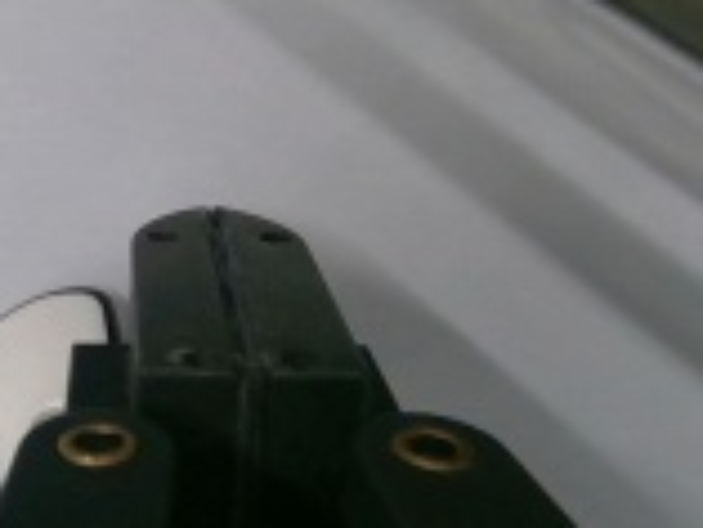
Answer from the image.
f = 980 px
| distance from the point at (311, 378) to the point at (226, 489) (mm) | 11 |
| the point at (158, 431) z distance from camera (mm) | 70 |
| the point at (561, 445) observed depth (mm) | 112 |
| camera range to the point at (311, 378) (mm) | 75 |
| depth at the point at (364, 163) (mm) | 122 |
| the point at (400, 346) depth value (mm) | 116 |
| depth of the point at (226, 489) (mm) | 76 |
